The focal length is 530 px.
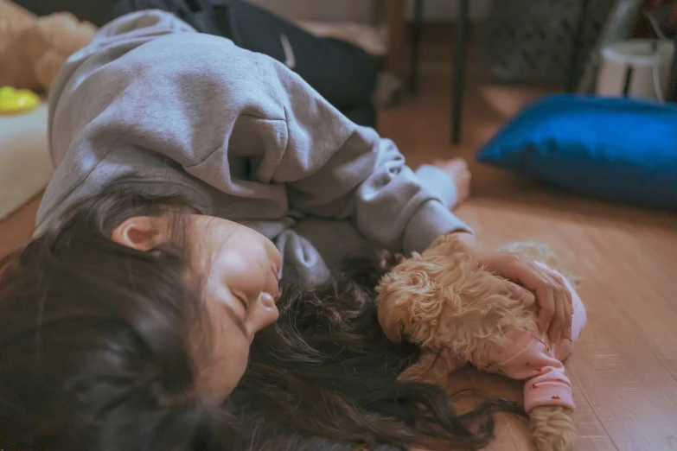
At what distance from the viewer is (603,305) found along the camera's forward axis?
0.73 m

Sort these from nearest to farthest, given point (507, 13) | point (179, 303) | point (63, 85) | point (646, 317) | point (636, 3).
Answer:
point (179, 303)
point (646, 317)
point (63, 85)
point (636, 3)
point (507, 13)

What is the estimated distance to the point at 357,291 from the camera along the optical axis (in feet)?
2.29

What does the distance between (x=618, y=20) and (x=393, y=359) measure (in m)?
1.02

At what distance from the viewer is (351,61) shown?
118 cm

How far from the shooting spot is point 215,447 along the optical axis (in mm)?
478

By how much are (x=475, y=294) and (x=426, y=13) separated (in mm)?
1388

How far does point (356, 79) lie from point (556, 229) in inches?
20.9

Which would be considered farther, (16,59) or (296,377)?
(16,59)

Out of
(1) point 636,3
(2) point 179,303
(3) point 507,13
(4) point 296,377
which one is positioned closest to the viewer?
(2) point 179,303

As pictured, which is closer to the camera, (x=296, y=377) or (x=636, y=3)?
(x=296, y=377)

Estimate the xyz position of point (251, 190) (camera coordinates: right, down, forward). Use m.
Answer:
(-0.11, -0.04, 0.68)

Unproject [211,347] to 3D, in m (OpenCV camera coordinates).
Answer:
(-0.11, 0.10, 0.45)

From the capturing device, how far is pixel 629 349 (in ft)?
2.15

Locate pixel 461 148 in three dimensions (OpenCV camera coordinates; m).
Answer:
(0.28, -0.18, 1.24)

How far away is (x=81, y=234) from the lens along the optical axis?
0.52 meters

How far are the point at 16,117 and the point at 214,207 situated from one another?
801 millimetres

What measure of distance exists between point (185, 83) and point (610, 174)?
2.35 ft

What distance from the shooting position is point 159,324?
429 mm

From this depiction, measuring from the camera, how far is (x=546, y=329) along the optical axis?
0.59 m

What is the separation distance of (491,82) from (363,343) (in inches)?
49.0

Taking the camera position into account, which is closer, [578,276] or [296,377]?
[296,377]

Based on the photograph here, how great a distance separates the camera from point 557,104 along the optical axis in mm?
1054
